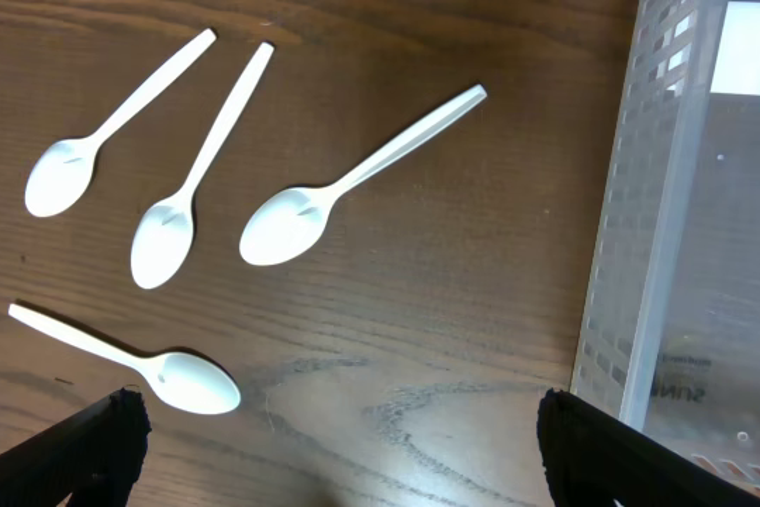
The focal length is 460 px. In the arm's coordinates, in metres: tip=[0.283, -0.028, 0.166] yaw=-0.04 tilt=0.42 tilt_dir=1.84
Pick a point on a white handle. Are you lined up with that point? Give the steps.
White handle: pixel (190, 51)
Spot straight below the gripper: (375, 293)
Offset right in the picture ≈ -0.114 m
Offset up in the picture ≈ 0.144 m
Picture right, in the arm's axes = (cos(yaw), sin(yaw)) = (cos(-0.04), sin(-0.04)) = (0.999, -0.040)
Picture up, in the arm's axes = (-sin(yaw), cos(yaw)) = (0.040, 0.999)
Move = offset right · picture right + offset up · picture up = -0.114 · (0.999, -0.040) + 0.144 · (0.040, 0.999) = (-0.108, 0.148) m
Goal = tip + move = (0.283, -0.028) + (-0.108, 0.148) = (0.175, 0.120) m
Distance to move = √((-0.108)² + 0.148²) = 0.183 m
Lined up (within 0.02 m)? 0.183 ≥ 0.02, so no
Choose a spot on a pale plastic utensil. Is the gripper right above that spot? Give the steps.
Pale plastic utensil: pixel (190, 385)
Spot straight below the gripper: (375, 293)
Offset right in the picture ≈ -0.117 m
Offset up in the picture ≈ -0.064 m
Picture right, in the arm's axes = (cos(yaw), sin(yaw)) = (cos(-0.04), sin(-0.04)) = (0.999, -0.040)
Picture up, in the arm's axes = (-sin(yaw), cos(yaw)) = (0.040, 0.999)
Move = offset right · picture right + offset up · picture up = -0.117 · (0.999, -0.040) + (-0.064) · (0.040, 0.999) = (-0.119, -0.059) m
Goal = tip + move = (0.283, -0.028) + (-0.119, -0.059) = (0.164, -0.087) m
Distance to move = √((-0.119)² + (-0.059)²) = 0.133 m
Lined up (within 0.02 m)? 0.133 ≥ 0.02, so no
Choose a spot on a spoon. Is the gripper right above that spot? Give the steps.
Spoon: pixel (59, 178)
Spot straight below the gripper: (375, 293)
Offset right in the picture ≈ -0.205 m
Offset up in the picture ≈ 0.068 m
Picture right, in the arm's axes = (cos(yaw), sin(yaw)) = (cos(-0.04), sin(-0.04)) = (0.999, -0.040)
Picture up, in the arm's axes = (-sin(yaw), cos(yaw)) = (0.040, 0.999)
Move = offset right · picture right + offset up · picture up = -0.205 · (0.999, -0.040) + 0.068 · (0.040, 0.999) = (-0.202, 0.076) m
Goal = tip + move = (0.283, -0.028) + (-0.202, 0.076) = (0.081, 0.048) m
Distance to move = √((-0.202)² + 0.076²) = 0.216 m
Lined up (within 0.02 m)? 0.216 ≥ 0.02, so no
